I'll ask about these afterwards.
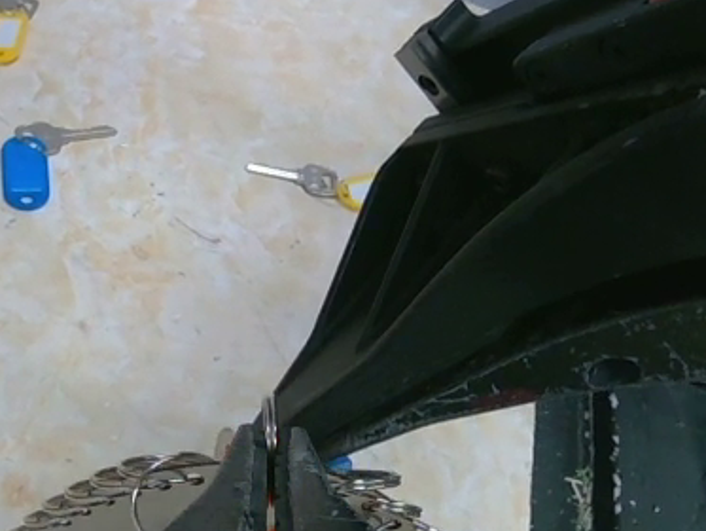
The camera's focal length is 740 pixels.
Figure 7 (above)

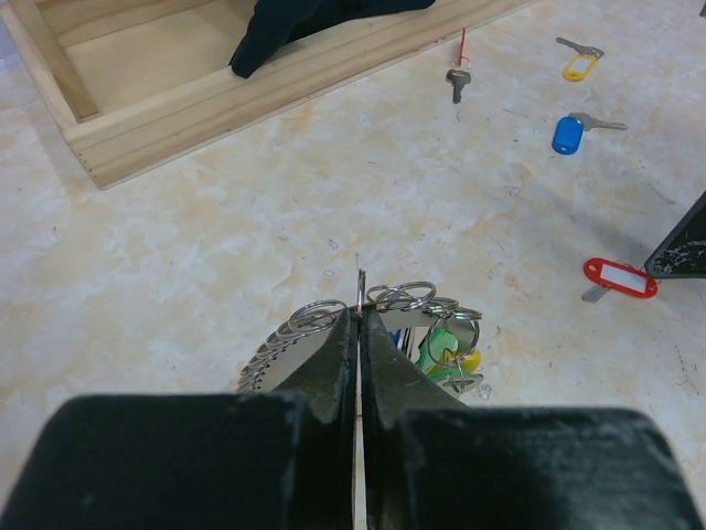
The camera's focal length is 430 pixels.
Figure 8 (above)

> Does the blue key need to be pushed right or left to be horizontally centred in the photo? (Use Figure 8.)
left
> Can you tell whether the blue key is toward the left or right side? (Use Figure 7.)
left
